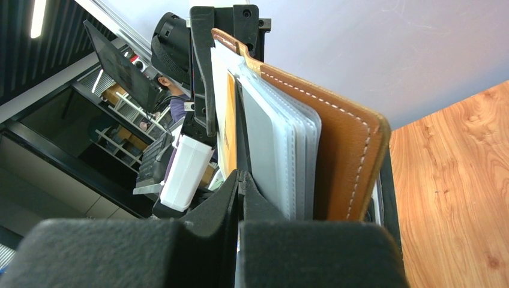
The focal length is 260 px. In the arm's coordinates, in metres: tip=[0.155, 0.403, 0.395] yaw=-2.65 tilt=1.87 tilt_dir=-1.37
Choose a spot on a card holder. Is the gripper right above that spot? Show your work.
Card holder: at (356, 129)
Going straight down, the gripper lands: below the picture
Error right in the picture ≈ 0.063 m
Error up in the picture ≈ -0.062 m, ignoring height (the point only appears above the landing spot because of the viewpoint)
Picture right, in the arm's axes = (cos(yaw), sin(yaw)) = (cos(-2.65), sin(-2.65)) = (-0.882, -0.472)
Picture up, in the arm's axes = (-sin(yaw), cos(yaw)) = (0.472, -0.882)
Move = error right × picture right + error up × picture up = 0.063 × (-0.882, -0.472) + (-0.062) × (0.472, -0.882) = (-0.085, 0.025) m
Goal = tip + move = (0.155, 0.403) + (-0.085, 0.025) = (0.070, 0.428) m
Length of the move = √((-0.085)² + 0.025²) = 0.089 m
Lined up (within 0.02 m)? 0.089 ≥ 0.02, so no
